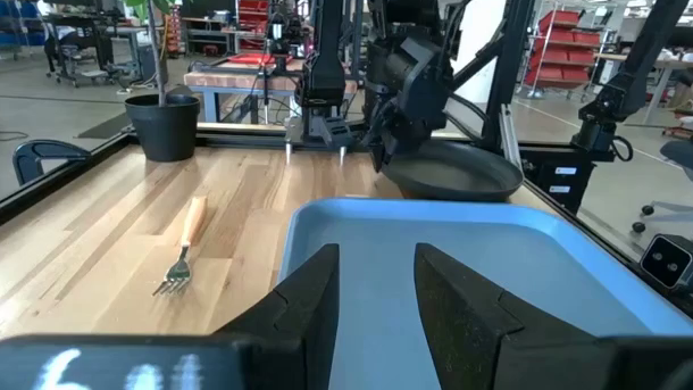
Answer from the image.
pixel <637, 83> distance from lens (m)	0.684
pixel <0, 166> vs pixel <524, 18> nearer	pixel <524, 18>
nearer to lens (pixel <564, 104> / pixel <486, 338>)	pixel <486, 338>
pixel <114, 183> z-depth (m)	0.550
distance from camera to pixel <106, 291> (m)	0.340
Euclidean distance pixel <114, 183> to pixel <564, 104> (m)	4.894
